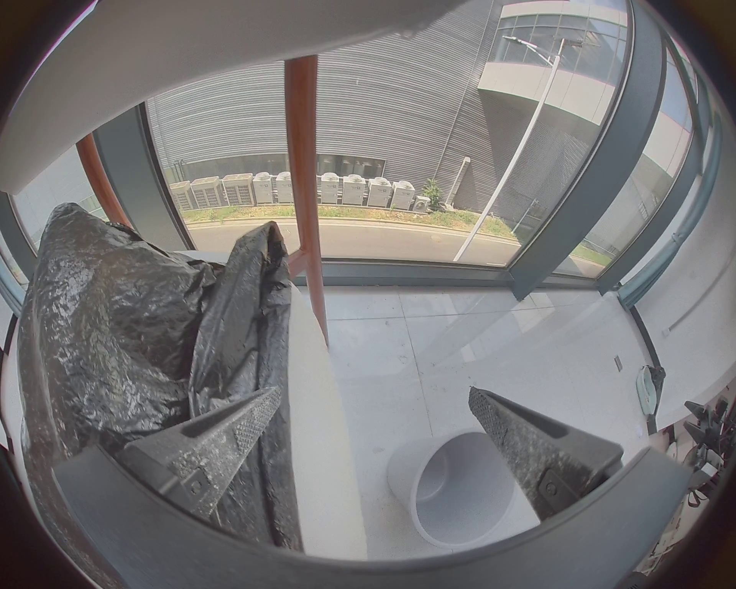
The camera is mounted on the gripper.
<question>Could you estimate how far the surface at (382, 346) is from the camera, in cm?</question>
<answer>About 61.9 cm.</answer>
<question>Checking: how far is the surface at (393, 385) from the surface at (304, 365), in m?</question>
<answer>About 0.476 m.</answer>
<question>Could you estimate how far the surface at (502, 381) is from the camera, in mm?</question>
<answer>About 602 mm.</answer>
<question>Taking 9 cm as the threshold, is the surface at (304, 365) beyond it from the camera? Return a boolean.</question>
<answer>True</answer>
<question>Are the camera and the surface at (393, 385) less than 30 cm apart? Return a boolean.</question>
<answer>False</answer>
